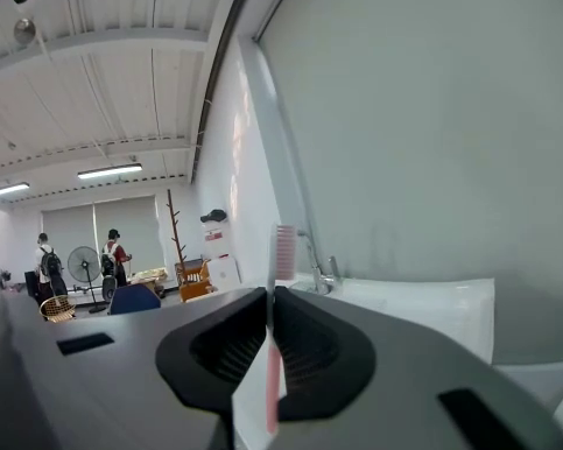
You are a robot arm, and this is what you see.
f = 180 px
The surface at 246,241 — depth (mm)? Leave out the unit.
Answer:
1464
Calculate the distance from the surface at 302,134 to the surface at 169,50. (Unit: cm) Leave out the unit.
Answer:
170.6
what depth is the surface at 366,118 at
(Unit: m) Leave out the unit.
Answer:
0.575
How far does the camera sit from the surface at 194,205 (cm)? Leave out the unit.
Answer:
409.0
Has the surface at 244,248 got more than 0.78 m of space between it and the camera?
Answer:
yes
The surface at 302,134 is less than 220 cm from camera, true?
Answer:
yes
